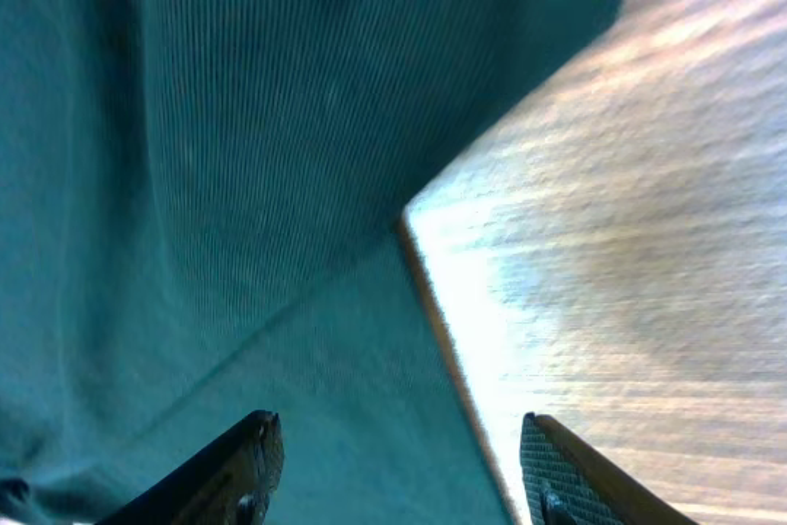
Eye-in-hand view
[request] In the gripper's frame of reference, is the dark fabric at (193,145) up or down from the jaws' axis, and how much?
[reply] Up 5 cm.
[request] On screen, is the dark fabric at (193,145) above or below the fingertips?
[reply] Above.
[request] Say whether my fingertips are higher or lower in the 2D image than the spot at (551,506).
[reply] Higher.
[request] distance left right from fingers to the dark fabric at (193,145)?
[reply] Left 5 cm.
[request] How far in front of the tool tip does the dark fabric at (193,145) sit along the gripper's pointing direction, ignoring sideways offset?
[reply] About 4 cm.
